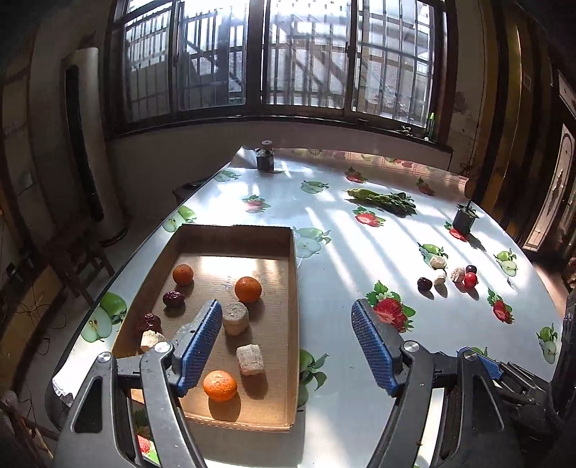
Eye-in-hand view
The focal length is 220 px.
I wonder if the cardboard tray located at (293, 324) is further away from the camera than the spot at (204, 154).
no
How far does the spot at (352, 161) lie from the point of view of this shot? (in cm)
69.0 centimetres
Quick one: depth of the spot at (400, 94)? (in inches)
41.8 inches
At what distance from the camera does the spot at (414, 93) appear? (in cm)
103.5 centimetres
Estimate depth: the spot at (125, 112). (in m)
1.320 metres
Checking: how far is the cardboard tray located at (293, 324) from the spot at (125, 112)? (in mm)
2201 millimetres
